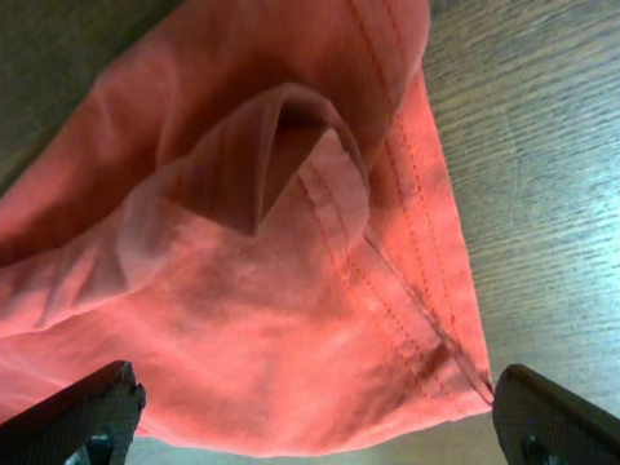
Prompt: depth of the point at <265, 301>
Report lengths in cm.
Response: 14.3 cm.

Prompt: Tell me the distance from the viewpoint to the point at <568, 186>. Report lengths in cm.
Response: 11.8 cm.

Prompt: The point at <486, 342> — depth, in cm?
Response: 15.0 cm.

Prompt: How far into the scene is the point at <315, 88>, counting from the camera, in cm?
Response: 11.7 cm.

Prompt: What is the distance between the camera and the point at <585, 114>, in cm?
Response: 10.8 cm.

Prompt: What is the direct line distance between the point at <450, 149> and the point at <315, 88>, in cm?
Response: 4.2 cm.

